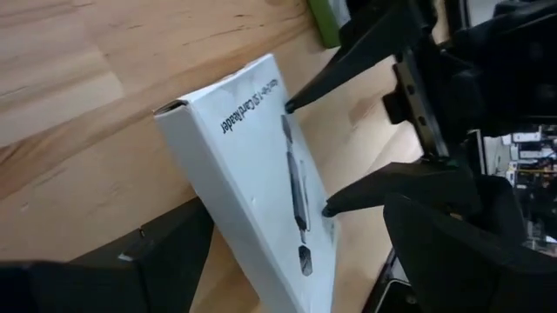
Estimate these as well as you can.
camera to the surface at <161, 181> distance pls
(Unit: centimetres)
Approximately 12.0 cm.
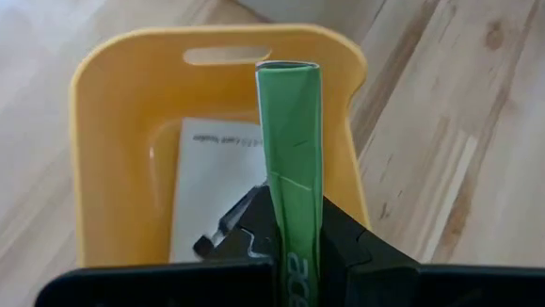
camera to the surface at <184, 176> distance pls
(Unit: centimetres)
Approximately 20.0 cm.
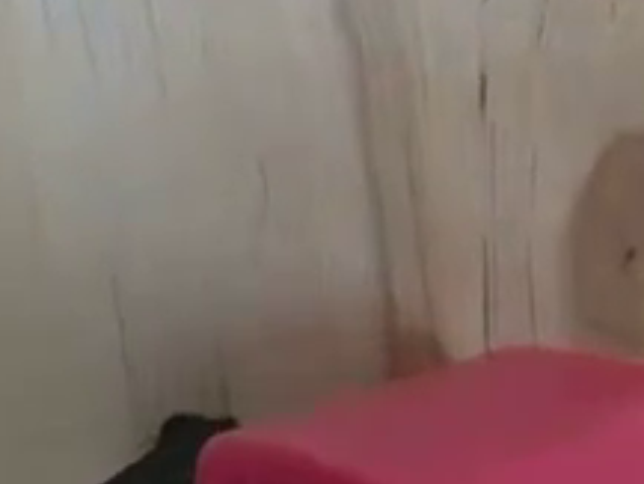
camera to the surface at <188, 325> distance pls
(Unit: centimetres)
Approximately 10.8 cm.
